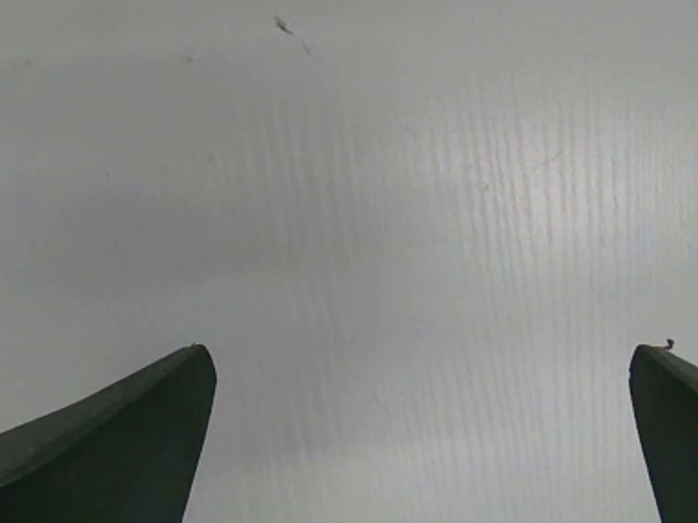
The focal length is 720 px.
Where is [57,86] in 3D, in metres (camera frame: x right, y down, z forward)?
(-0.098, -0.058, 0.246)

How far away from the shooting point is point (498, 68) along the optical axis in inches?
9.66

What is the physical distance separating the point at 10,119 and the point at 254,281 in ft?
0.32

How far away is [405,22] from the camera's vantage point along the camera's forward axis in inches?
9.60

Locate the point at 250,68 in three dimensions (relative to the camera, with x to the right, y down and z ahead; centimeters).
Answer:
(-3.5, -6.5, 24.6)

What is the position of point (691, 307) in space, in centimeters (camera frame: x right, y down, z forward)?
(12.7, 1.7, 25.6)

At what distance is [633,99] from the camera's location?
0.25 m

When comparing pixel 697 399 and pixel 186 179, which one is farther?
pixel 186 179

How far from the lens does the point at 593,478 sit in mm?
264

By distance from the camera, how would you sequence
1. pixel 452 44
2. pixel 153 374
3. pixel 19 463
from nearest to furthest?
pixel 19 463, pixel 153 374, pixel 452 44

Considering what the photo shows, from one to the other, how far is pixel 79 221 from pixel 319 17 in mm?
108

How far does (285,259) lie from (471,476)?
4.24 inches

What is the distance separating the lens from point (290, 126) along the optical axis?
248mm

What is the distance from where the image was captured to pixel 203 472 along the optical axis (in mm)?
262

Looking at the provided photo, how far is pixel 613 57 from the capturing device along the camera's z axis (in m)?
0.24

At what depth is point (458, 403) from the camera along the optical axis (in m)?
0.26

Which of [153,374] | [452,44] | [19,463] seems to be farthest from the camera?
[452,44]

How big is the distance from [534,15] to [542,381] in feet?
0.43

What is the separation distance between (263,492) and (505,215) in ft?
0.45

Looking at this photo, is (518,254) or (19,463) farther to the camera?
(518,254)

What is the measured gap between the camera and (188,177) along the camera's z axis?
9.83 inches

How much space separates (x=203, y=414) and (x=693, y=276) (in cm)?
19.3

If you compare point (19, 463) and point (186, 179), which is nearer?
point (19, 463)
